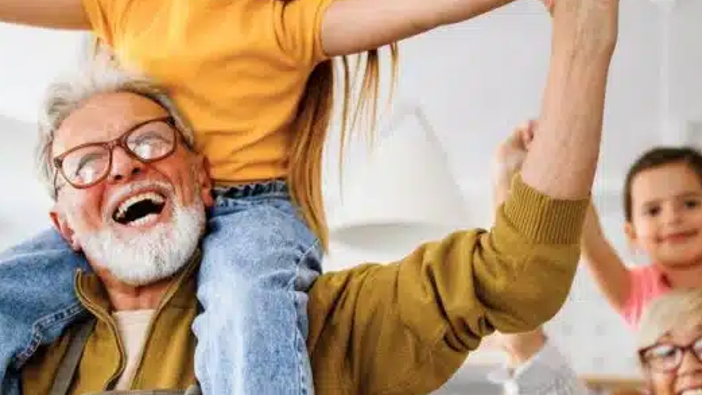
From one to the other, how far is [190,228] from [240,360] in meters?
0.19

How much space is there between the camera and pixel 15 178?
18.4ft

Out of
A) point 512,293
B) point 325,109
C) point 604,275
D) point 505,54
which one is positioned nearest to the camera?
point 512,293

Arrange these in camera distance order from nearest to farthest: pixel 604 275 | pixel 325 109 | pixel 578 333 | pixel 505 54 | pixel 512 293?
pixel 512 293 < pixel 325 109 < pixel 604 275 < pixel 505 54 < pixel 578 333

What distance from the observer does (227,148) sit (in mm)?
1348

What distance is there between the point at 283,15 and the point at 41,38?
3295 millimetres

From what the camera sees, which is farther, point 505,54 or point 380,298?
point 505,54

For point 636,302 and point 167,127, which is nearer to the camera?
point 167,127

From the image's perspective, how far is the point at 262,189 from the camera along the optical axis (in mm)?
1338

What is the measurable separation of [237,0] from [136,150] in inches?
7.0

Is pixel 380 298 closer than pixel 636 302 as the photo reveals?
Yes

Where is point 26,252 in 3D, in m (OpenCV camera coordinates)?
(-0.31, 0.05, 1.31)

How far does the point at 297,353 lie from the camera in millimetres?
1157

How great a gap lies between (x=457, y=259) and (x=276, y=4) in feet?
1.02

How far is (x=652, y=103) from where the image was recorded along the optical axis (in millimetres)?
4477

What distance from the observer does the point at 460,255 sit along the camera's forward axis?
1215 millimetres

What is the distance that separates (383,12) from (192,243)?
0.92 feet

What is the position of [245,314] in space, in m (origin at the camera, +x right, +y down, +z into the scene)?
(-0.09, 0.10, 1.15)

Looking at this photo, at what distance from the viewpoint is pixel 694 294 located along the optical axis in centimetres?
203

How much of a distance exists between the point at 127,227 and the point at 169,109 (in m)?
0.13

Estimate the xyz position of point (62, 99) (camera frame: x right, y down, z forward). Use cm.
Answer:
(-29, -10, 139)

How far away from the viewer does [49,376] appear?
1.28 m

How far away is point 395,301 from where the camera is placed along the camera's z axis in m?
1.25
